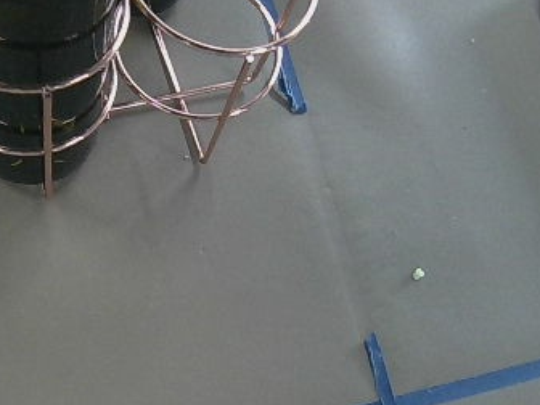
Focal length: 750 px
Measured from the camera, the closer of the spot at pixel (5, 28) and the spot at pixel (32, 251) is the spot at pixel (5, 28).
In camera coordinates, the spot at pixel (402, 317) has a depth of 42.2 cm.
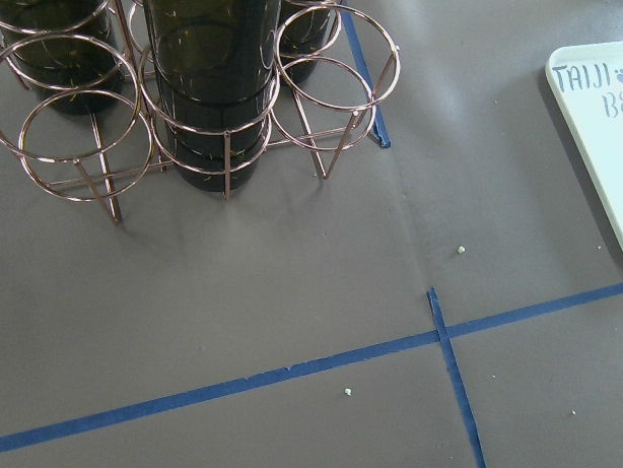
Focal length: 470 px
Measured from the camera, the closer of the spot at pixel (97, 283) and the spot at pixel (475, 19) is the spot at pixel (97, 283).
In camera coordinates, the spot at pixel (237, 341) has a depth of 36.3 cm.
